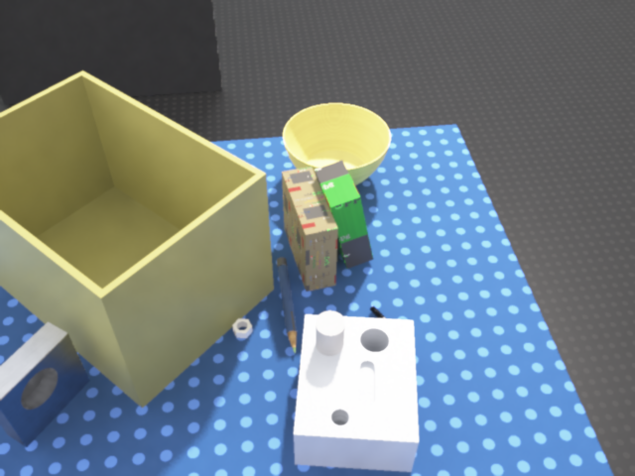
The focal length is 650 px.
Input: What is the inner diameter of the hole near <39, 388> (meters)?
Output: 0.04
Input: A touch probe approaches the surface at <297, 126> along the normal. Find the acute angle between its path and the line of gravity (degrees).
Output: 74
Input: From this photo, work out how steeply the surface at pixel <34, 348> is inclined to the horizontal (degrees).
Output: 0
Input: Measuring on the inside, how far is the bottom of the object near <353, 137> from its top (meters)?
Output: 0.05
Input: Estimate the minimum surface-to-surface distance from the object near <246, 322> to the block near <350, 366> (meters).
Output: 0.05
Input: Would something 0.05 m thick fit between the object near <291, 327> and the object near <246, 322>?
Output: no
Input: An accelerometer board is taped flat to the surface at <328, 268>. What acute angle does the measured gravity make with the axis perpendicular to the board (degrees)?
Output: 90
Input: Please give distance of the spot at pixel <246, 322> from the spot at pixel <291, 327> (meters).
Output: 0.04
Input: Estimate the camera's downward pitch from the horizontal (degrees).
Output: 46
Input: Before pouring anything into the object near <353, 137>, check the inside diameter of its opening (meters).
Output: 0.12
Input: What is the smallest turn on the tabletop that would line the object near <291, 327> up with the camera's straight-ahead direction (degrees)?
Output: 9
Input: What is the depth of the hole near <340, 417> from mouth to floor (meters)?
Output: 0.02
